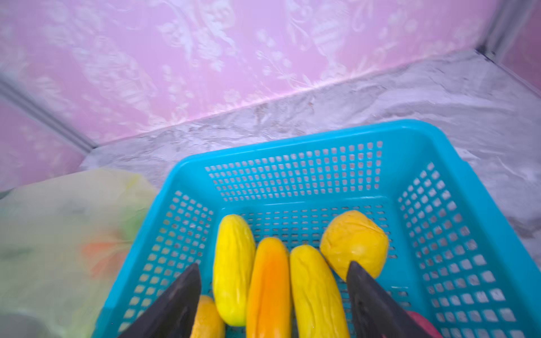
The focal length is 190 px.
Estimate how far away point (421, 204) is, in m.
0.209
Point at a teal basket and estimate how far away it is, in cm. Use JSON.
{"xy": [461, 273], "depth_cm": 15.9}
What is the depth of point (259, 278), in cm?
21.8
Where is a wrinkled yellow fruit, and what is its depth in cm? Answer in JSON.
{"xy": [354, 240], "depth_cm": 19.8}
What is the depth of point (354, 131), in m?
0.230
